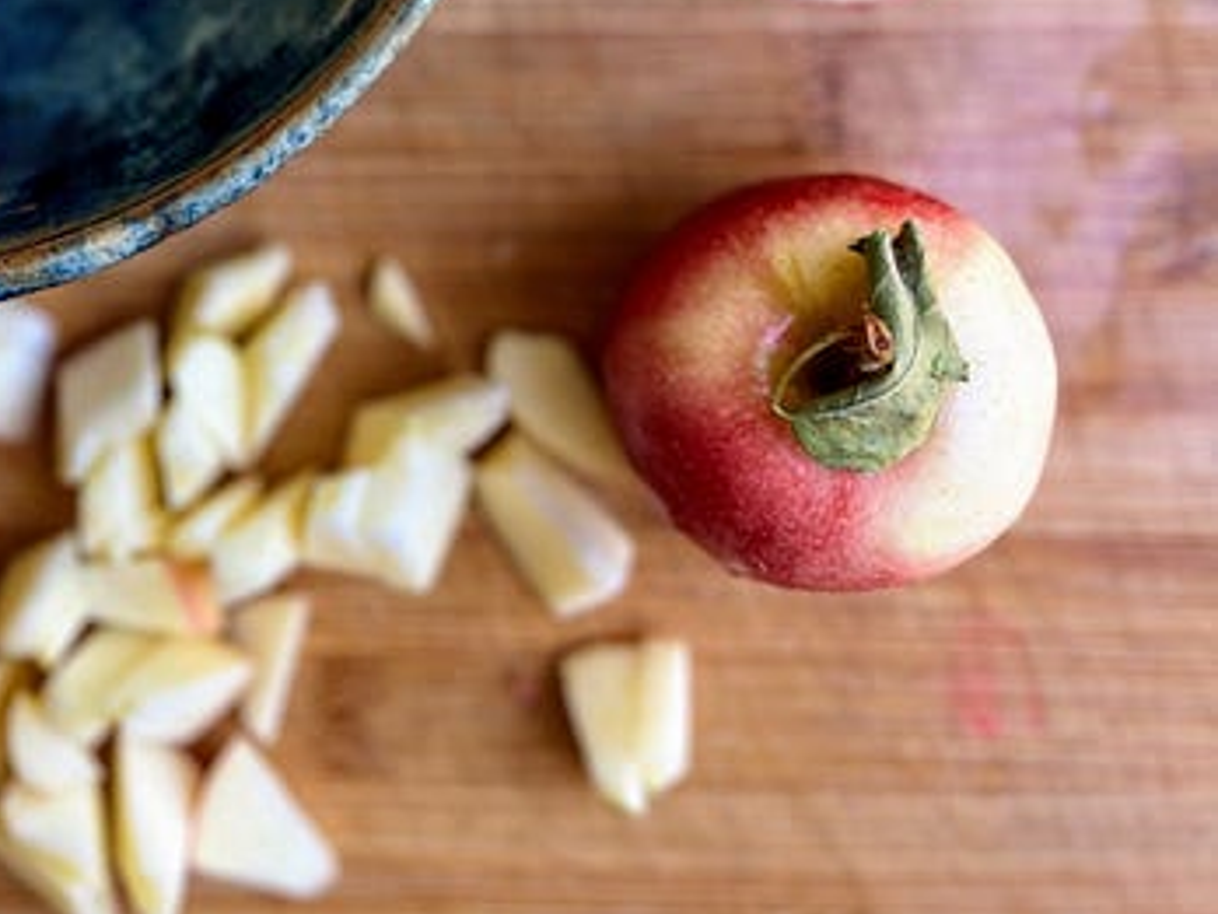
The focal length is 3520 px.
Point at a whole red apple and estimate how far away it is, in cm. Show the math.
Pixel: (834, 383)
Edges: (614, 316), (1048, 446)
Size in the image = √((1048 − 614)² + (446 − 316)²) = 453 px
Real size ≈ 7.0 cm
Depth = focal length × real size / size in the image = 3520 × 7.0 / 453 = 54.4 cm
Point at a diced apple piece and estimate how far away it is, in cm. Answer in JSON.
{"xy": [152, 831], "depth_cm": 58.5}
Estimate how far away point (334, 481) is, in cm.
58.4
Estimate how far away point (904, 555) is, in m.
0.546
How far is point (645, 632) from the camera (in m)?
0.586
